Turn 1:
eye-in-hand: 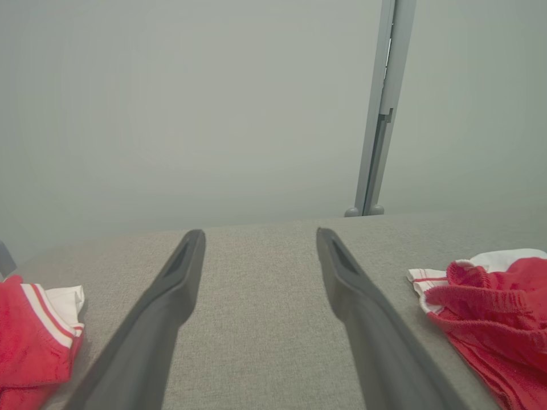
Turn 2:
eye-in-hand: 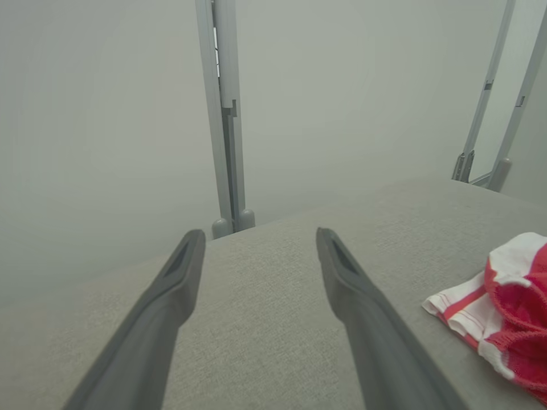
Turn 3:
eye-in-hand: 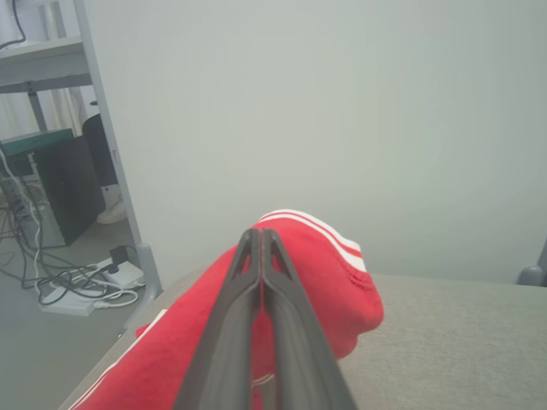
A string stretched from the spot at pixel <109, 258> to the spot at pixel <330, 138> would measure 110 centimetres.
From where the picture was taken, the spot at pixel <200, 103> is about 62 centimetres away.
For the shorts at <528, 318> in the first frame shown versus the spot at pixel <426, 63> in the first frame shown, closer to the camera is the shorts at <528, 318> in the first frame shown.
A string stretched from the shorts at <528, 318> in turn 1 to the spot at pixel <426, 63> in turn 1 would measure 64 centimetres.
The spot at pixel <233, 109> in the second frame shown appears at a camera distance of 60 centimetres.
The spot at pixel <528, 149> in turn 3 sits 53 centimetres from the camera.
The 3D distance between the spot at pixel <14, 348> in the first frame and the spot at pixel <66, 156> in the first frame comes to 56 centimetres.
